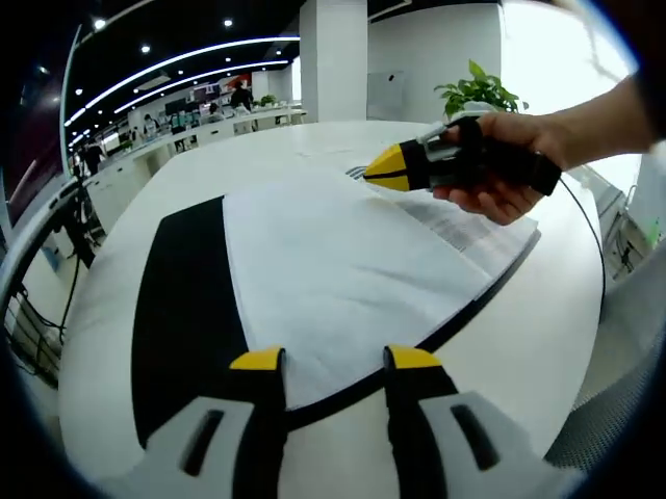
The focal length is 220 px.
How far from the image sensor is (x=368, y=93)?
2.978 metres

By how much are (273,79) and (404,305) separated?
713.6 cm

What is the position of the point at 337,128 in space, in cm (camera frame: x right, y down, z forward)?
(0.9, -48.0, 77.3)

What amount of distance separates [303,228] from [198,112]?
514.2 cm

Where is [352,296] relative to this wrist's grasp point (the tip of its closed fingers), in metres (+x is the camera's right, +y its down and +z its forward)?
(0.008, -0.025, 0.039)

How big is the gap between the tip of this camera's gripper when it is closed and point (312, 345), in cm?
2.1

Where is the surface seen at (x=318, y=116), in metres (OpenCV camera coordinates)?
(-0.209, -1.688, 2.417)

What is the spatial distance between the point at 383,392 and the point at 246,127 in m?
4.862

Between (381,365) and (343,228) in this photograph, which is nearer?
(381,365)

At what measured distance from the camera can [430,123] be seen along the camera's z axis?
7.652 ft

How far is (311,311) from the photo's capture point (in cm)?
14.6

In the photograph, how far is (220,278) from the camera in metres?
0.174

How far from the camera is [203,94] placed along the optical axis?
10.224 feet

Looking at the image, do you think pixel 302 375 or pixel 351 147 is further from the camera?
pixel 351 147

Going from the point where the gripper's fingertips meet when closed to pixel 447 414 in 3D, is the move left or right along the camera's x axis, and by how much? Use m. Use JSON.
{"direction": "right", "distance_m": 0.033}

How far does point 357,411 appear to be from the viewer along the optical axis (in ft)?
0.316

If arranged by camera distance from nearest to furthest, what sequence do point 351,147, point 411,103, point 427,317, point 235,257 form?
point 427,317 → point 235,257 → point 351,147 → point 411,103

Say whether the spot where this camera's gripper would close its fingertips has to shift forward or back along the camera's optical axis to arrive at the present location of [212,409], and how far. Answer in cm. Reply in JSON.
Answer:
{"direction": "back", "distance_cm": 6.4}

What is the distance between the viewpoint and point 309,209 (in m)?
0.250

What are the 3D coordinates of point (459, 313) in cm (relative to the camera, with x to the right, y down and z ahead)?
(9.3, 4.8, 14.1)

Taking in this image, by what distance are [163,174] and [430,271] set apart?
2.413 ft

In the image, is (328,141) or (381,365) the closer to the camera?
(381,365)

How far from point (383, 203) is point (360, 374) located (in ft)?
0.638

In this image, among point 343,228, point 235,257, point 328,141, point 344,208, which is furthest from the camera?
point 328,141

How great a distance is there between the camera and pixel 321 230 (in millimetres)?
217

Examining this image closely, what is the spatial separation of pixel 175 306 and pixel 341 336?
14.2cm

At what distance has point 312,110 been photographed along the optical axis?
2456mm
